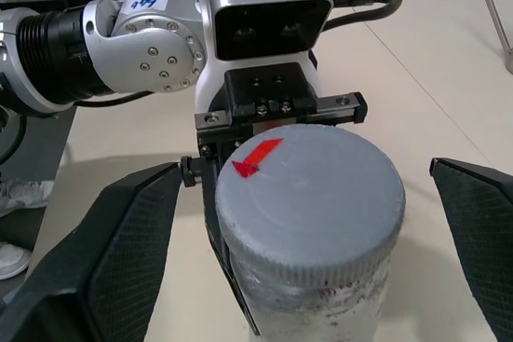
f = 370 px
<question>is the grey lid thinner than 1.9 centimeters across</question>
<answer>No</answer>
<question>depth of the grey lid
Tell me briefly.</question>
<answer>9 centimeters, roughly.</answer>
